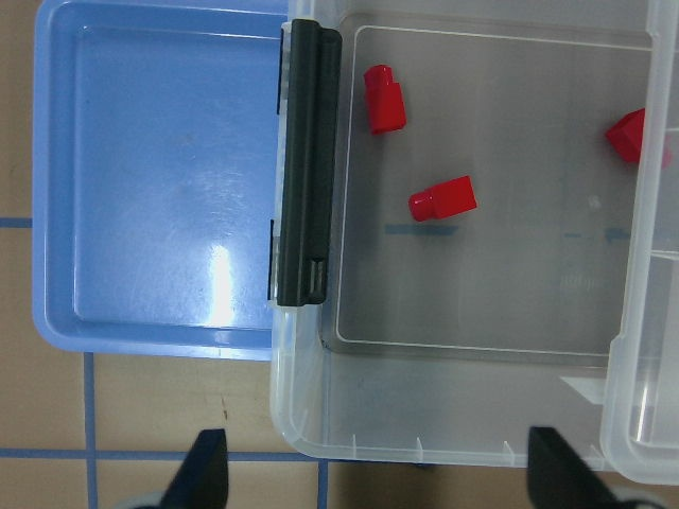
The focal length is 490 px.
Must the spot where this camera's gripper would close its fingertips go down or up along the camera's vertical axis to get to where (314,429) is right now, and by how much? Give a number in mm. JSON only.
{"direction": "down", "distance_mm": 65}

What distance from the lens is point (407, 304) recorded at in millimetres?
495

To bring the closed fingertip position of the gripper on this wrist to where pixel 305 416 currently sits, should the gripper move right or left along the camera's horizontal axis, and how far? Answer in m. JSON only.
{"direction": "left", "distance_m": 0.040}

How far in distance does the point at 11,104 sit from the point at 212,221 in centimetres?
22.2

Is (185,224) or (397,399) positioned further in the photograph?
(185,224)

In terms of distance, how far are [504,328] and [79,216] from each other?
438mm

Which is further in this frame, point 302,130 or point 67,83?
point 67,83

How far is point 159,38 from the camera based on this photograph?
46.7 cm

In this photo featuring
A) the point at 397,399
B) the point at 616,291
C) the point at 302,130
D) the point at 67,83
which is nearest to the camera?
the point at 302,130

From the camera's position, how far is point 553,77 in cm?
47.8

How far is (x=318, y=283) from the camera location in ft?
1.062

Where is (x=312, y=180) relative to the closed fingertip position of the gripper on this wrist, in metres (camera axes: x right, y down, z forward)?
(-0.032, -0.105, 0.154)

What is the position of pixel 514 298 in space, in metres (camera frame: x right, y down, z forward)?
(0.172, 0.045, 0.497)

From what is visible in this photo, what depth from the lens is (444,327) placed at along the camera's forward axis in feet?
1.633

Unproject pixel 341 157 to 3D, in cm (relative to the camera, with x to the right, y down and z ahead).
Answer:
(-0.3, -9.5, 48.0)

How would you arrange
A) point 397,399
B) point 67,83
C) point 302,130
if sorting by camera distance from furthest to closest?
1. point 67,83
2. point 397,399
3. point 302,130

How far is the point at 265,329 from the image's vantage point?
496 millimetres

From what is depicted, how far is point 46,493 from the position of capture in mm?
506

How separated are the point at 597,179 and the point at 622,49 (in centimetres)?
12.8

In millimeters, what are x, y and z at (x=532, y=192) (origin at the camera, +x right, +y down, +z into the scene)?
(187, -61, 488)

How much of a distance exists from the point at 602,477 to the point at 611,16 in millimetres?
459

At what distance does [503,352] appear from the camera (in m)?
0.501

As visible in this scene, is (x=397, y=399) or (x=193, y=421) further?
(x=193, y=421)

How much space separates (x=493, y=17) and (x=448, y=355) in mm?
336

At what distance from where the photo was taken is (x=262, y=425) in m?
0.505

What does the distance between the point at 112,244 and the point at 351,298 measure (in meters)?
0.242

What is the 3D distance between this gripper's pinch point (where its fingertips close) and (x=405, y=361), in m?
0.347
